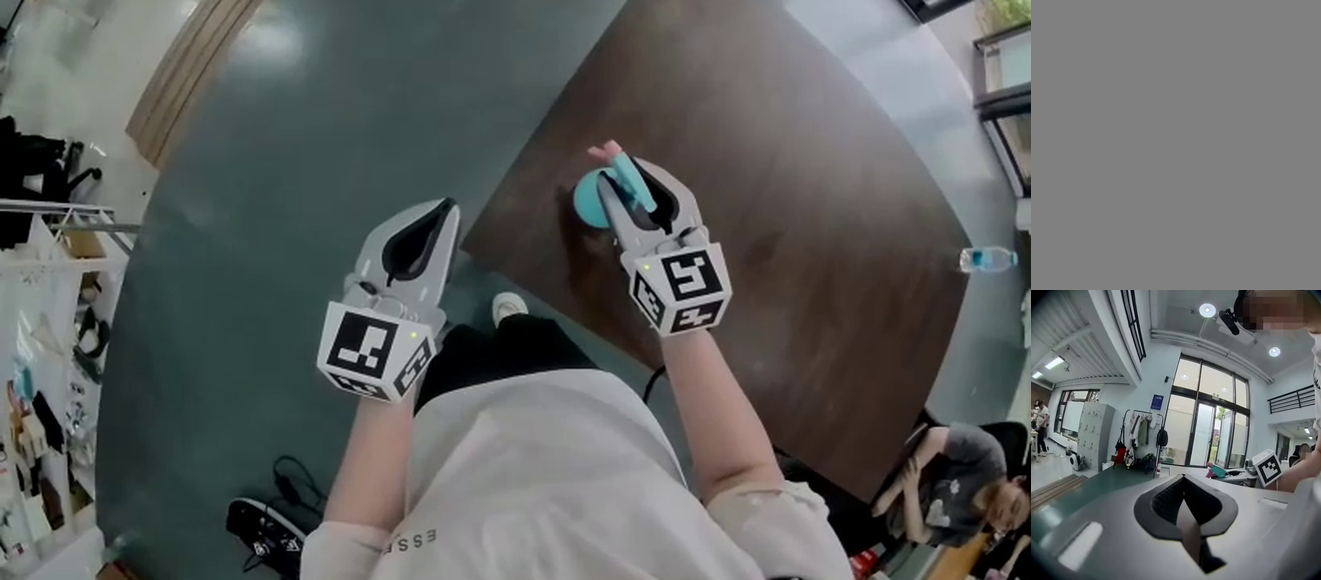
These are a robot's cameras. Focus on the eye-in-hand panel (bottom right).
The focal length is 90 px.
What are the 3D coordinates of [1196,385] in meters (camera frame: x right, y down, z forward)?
(0.683, -1.749, 2.698)

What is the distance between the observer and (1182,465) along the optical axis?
2.68 metres

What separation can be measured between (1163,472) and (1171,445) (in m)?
0.84

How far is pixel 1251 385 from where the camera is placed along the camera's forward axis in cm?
272.7

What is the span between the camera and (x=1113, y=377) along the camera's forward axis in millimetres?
2093

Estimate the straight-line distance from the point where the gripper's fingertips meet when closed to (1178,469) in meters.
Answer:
0.67

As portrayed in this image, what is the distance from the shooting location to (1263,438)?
264.9cm

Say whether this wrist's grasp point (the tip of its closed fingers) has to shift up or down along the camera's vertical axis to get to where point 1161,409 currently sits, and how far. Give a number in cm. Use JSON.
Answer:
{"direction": "up", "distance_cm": 75.1}

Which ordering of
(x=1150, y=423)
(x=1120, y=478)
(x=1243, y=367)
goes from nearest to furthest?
(x=1120, y=478) → (x=1150, y=423) → (x=1243, y=367)

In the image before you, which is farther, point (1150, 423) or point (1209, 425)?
point (1209, 425)

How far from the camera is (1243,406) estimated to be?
292.6 centimetres

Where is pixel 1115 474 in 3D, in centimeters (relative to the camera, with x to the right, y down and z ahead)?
(-129.6, 83.4, 155.6)

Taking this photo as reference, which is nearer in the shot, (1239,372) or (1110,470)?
(1110,470)

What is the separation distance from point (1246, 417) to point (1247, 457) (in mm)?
1704

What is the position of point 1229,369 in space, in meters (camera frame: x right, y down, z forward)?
(2.315, -2.926, 2.800)

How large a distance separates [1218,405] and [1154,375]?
7.820ft

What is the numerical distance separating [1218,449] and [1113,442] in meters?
3.68

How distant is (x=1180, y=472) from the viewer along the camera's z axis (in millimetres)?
664

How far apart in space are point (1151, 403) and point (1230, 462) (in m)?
3.43

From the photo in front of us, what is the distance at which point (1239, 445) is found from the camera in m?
2.84

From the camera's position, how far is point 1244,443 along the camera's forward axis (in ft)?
9.39

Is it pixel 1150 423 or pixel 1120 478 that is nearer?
pixel 1120 478

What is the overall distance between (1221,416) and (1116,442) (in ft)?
12.20

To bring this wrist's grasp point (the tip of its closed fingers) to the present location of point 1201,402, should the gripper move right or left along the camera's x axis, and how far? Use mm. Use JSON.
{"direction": "right", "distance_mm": 853}

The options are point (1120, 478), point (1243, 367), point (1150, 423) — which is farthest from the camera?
point (1243, 367)

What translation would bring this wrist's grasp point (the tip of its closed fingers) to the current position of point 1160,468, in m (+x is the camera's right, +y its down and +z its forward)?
(-0.432, 0.785, 1.975)

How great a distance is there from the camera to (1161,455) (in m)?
2.65
